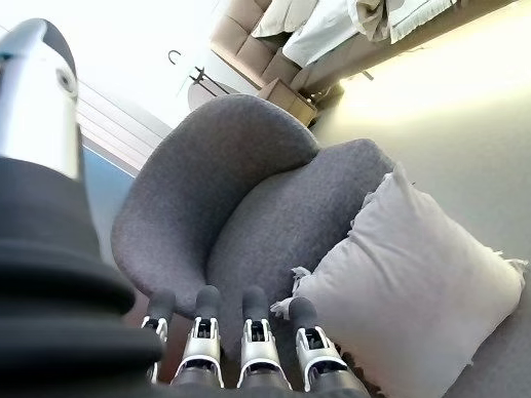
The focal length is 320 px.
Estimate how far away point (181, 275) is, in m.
0.976
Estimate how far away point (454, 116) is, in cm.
109.1
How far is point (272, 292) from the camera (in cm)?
72.9
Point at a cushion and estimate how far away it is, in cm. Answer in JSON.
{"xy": [409, 292], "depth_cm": 60.3}
